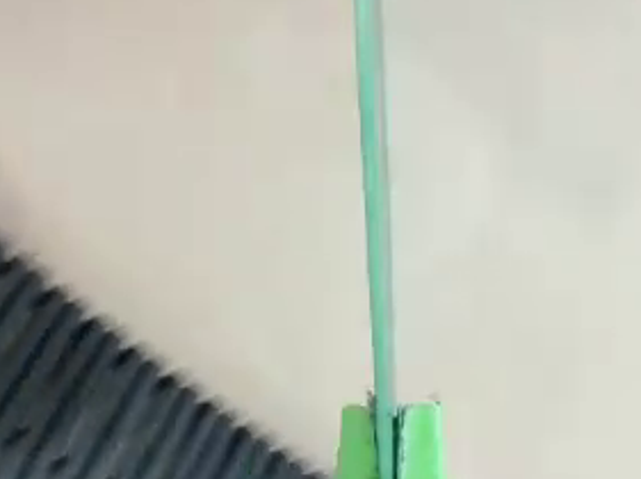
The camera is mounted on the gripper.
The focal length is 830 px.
### Please give distance of pixel [612, 445] from pixel [336, 51].
A) 243 millimeters
B) 159 millimeters
A)

### So how much further back is pixel [347, 28] than pixel [90, 297], then?
A) 174 millimeters
B) 605 millimeters
C) 325 millimeters
D) 93 millimeters
D)

### Work out which of pixel [633, 151] and pixel [612, 445] is closer to the camera.
A) pixel [633, 151]
B) pixel [612, 445]
B)

### From where this photo was taken, how far away is pixel [144, 423]?
A) 255 millimeters
B) 171 millimeters
C) 76 millimeters
D) 114 millimeters
A)

